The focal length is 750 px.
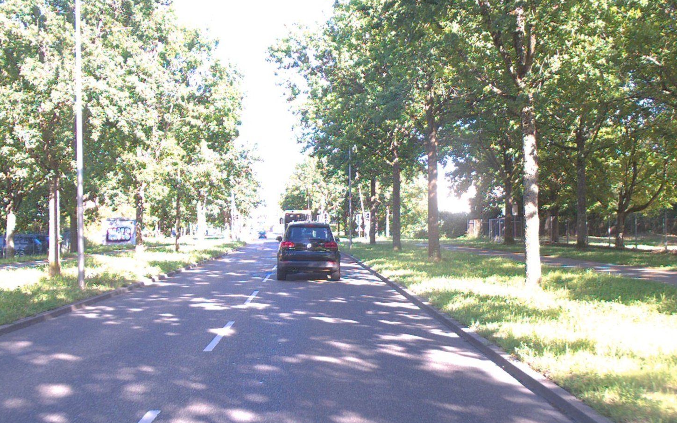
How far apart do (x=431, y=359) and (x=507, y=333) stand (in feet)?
5.18

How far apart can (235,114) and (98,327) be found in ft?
75.2

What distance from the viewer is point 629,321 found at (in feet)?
35.4

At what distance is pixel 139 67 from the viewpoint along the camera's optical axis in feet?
70.6

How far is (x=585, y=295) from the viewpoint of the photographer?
14.6 metres

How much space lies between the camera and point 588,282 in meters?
17.0

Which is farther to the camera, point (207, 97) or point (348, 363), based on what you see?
point (207, 97)

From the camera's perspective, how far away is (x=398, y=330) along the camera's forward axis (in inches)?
443

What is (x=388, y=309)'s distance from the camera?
46.4 ft

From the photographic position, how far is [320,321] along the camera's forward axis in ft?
40.5

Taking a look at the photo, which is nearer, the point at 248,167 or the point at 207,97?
the point at 207,97

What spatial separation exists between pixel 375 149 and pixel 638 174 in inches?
545

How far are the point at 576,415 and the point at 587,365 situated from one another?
125 centimetres

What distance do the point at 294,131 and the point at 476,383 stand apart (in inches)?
1353

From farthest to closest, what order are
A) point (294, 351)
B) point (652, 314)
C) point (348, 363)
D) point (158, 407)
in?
point (652, 314)
point (294, 351)
point (348, 363)
point (158, 407)

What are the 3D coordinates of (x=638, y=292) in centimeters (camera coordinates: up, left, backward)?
(-146, -568, -1424)

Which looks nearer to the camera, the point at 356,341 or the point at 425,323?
the point at 356,341

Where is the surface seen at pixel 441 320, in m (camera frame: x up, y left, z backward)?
(-1.73, -1.71, -12.53)

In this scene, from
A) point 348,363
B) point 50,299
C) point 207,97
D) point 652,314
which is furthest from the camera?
point 207,97

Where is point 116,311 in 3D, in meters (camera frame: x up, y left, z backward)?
(-1.85, 4.30, -14.56)

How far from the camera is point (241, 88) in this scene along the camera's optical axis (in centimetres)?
3286

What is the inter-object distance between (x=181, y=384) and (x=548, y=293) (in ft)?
31.6

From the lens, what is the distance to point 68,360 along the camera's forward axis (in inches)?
351
